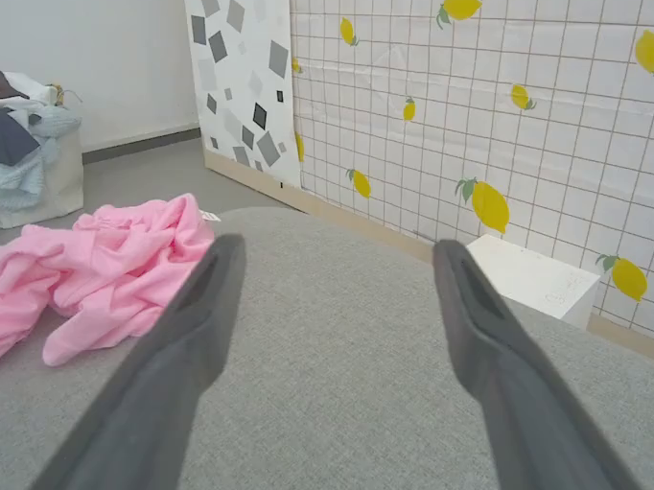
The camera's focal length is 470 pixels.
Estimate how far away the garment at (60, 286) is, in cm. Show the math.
Physical size ≈ 8.7 cm
Edges: (46, 228), (77, 353)
Size in pixels = √((77 − 46)² + (353 − 228)²) = 129 px
Distance = focal length × physical size ÷ size in pixels = 470 × 8.7 ÷ 129 = 31.7 cm
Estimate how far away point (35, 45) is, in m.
1.568
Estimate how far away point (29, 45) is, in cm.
155.3
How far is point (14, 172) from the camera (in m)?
1.197
